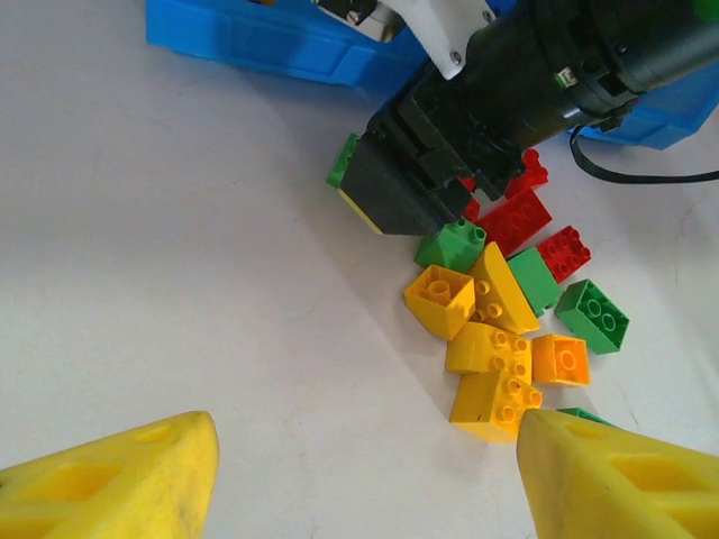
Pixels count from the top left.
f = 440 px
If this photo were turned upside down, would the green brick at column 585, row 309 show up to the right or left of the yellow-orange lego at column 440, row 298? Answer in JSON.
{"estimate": "left"}
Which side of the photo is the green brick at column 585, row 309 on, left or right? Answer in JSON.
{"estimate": "right"}
